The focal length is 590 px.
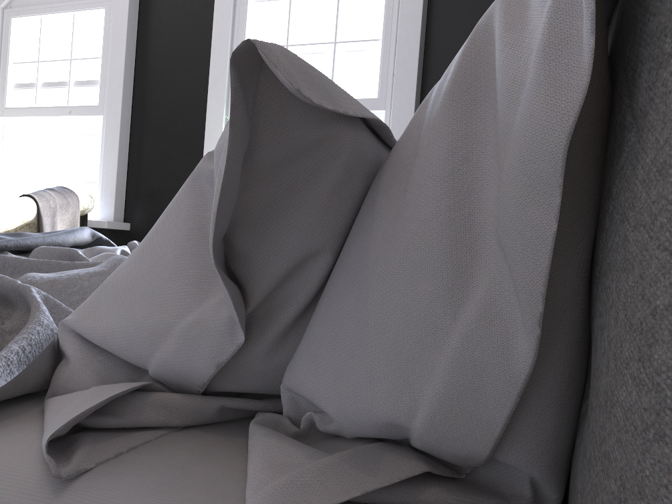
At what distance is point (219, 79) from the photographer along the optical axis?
5.08 metres

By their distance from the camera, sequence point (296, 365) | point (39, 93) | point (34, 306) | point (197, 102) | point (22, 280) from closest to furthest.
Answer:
point (296, 365)
point (34, 306)
point (22, 280)
point (197, 102)
point (39, 93)

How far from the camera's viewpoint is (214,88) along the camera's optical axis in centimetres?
510

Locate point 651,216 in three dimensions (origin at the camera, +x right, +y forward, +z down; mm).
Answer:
(174, 326, -20)

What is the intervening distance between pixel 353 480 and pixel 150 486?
0.18 metres

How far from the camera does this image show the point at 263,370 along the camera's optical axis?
26.4 inches

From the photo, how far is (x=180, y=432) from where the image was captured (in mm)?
658

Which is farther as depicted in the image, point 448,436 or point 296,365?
point 296,365

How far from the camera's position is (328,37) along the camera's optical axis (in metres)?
4.77

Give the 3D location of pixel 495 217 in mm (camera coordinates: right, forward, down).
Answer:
(127, 474, -28)

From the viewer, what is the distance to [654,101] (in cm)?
34

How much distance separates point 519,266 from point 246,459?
34cm

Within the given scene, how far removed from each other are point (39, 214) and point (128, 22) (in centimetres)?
225

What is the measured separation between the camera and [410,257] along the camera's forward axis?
0.51m

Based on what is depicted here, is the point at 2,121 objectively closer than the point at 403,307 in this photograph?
No

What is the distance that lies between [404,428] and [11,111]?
6641 millimetres

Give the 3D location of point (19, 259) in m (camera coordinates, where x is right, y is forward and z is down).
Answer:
(-0.74, 1.39, 0.02)

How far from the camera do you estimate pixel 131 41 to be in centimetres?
554

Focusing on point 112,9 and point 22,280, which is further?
point 112,9

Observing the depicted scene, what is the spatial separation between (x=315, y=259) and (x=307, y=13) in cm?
465

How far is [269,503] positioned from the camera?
1.47ft

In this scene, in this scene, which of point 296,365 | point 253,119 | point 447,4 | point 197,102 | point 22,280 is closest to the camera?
point 253,119

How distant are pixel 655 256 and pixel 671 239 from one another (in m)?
0.02
